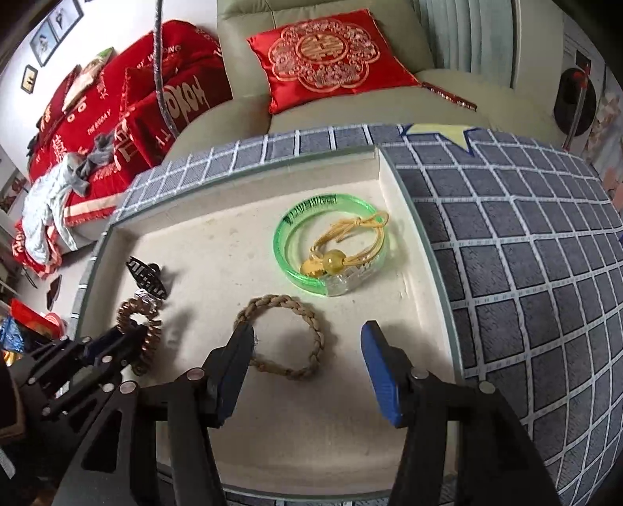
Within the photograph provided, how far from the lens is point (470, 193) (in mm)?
170

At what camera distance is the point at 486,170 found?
0.181m

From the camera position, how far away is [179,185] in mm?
271

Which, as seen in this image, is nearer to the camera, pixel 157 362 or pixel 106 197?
pixel 157 362

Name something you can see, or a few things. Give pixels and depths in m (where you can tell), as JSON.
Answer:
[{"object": "grey grid-patterned cushion", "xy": [529, 249]}, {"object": "yellow cord bracelet", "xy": [344, 242]}, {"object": "braided tan bracelet", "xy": [284, 335]}, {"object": "coiled tie", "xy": [152, 337]}, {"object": "tray", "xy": [218, 249], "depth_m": 0.185}, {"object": "green bangle", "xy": [308, 242]}]

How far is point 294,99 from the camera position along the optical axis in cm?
53.4

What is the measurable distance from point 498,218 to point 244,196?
21.5 cm

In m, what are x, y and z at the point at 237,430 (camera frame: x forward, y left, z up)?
(0.110, 0.043, -0.104)

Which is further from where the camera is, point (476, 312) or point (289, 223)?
point (289, 223)

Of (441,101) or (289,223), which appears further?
(441,101)

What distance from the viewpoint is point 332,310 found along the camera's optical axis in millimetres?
140

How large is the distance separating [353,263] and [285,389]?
0.263 feet

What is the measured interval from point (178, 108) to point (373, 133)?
803 millimetres

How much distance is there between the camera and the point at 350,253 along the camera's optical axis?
0.160m

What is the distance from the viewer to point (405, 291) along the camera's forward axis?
13.8cm

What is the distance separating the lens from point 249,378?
0.127 m

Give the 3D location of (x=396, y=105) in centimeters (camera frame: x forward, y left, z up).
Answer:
(43.2, -18.5, 32.3)
